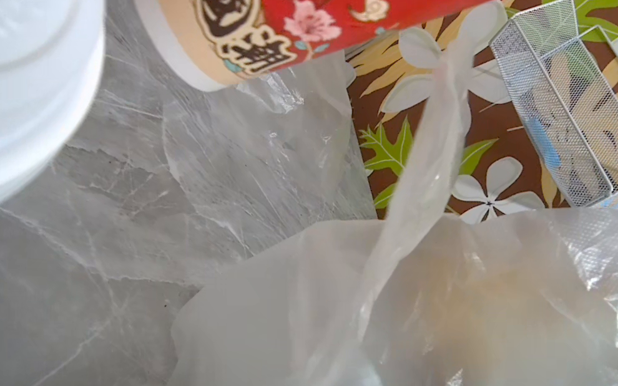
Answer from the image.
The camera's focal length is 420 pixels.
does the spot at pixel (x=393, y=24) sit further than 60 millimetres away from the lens Yep.
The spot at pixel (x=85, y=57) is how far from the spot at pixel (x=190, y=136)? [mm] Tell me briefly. They're about 306 millimetres apart.
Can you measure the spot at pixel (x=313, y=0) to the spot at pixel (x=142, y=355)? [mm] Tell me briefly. Best guess: 218 millimetres.
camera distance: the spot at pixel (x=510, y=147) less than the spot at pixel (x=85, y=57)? Nope.
